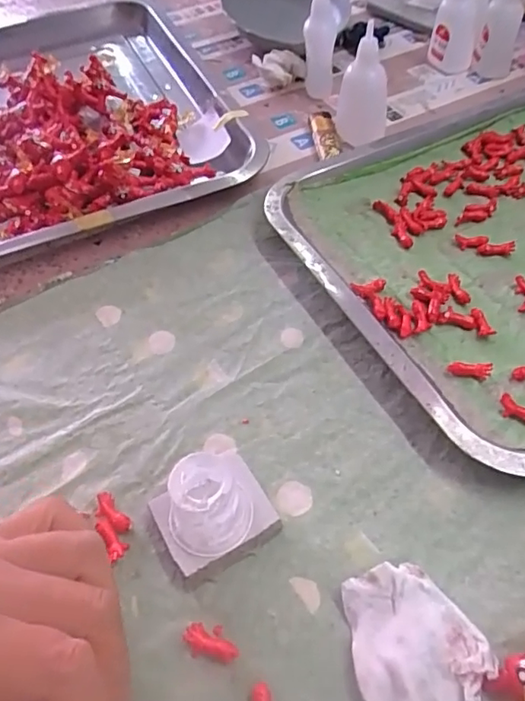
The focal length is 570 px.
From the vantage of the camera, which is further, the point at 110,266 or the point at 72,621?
the point at 110,266

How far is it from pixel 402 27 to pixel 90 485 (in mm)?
531

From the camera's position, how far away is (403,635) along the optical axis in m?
0.231

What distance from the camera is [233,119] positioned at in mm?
452

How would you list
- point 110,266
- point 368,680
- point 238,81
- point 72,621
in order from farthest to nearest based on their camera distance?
point 238,81 → point 110,266 → point 368,680 → point 72,621

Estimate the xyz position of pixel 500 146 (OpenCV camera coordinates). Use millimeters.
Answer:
(182, -156, 423)

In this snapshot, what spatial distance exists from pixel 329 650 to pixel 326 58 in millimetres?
457

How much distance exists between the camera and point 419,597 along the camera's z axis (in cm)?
23.8

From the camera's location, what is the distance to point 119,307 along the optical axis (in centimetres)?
36.5

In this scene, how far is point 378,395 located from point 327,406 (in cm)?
2.9

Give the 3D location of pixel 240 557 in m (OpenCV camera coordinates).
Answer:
(-0.010, 0.094, 0.263)

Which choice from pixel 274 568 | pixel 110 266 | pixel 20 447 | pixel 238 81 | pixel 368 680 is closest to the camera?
pixel 368 680

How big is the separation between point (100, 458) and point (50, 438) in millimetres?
32

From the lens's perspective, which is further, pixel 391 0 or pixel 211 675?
pixel 391 0

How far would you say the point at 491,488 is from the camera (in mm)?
278

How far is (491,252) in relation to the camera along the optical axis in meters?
0.368

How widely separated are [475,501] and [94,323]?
241 millimetres

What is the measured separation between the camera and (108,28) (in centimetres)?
59.5

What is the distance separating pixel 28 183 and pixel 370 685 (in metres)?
0.368

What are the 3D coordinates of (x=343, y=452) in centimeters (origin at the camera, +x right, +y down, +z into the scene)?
(4.2, 5.2, 29.4)

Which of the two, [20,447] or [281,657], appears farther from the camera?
[20,447]

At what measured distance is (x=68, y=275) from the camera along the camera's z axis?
15.21 inches

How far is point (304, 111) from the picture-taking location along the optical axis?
48.7cm
